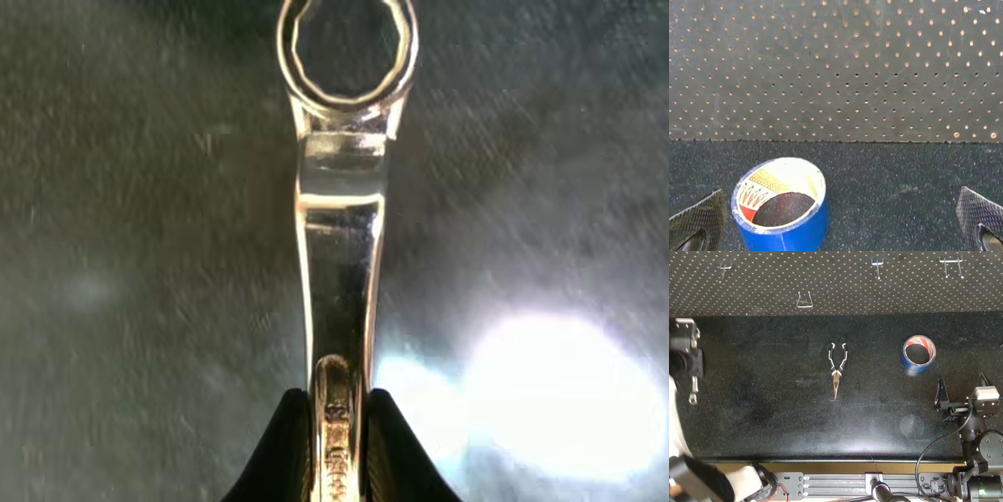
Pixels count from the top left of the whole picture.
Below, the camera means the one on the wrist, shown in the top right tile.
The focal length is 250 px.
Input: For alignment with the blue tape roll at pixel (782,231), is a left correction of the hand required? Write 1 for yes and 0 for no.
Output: 1
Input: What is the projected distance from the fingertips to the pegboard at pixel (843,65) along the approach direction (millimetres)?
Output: 248 mm
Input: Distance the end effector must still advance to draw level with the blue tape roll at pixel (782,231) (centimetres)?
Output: 5.8 cm
